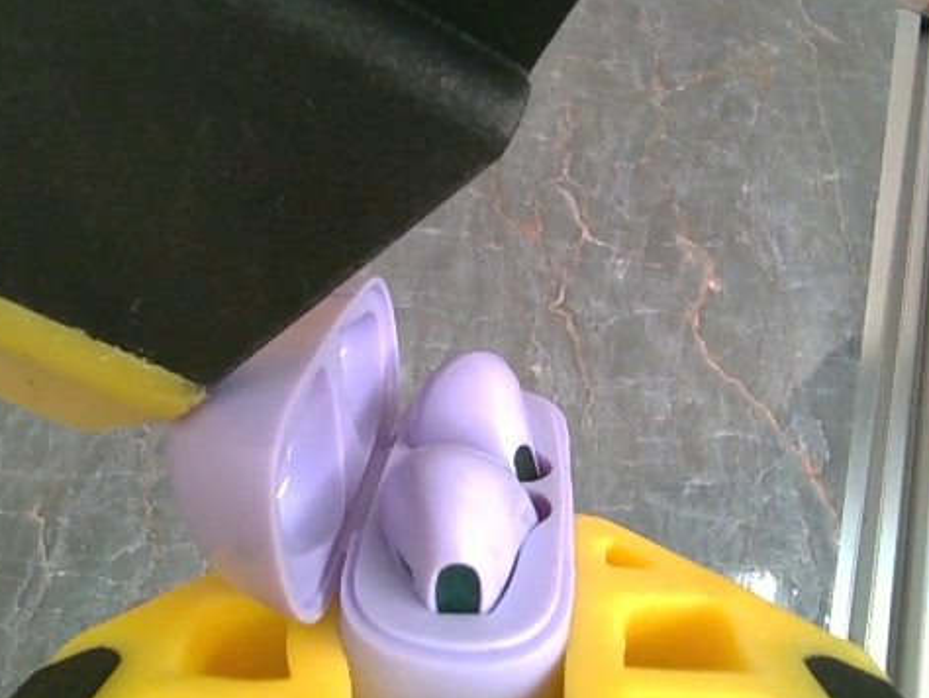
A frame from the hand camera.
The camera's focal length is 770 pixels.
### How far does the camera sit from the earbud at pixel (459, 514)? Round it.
Approximately 6 cm.

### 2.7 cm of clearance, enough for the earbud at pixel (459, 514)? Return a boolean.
True

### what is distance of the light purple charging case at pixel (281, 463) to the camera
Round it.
Approximately 6 cm.

